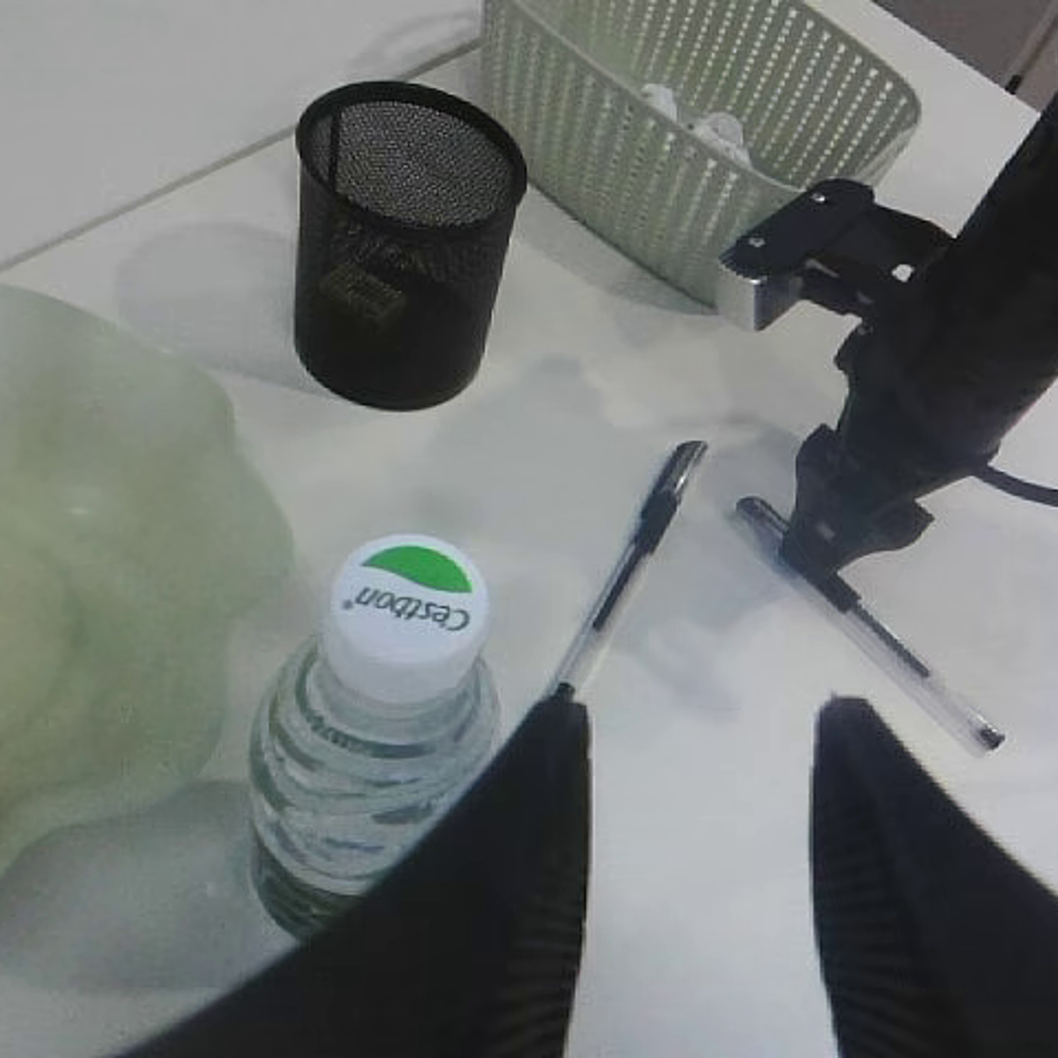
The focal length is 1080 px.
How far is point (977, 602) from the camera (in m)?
0.507
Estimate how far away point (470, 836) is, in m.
0.088
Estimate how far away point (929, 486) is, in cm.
39.8
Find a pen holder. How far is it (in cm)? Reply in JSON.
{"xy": [402, 243], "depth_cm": 39.4}
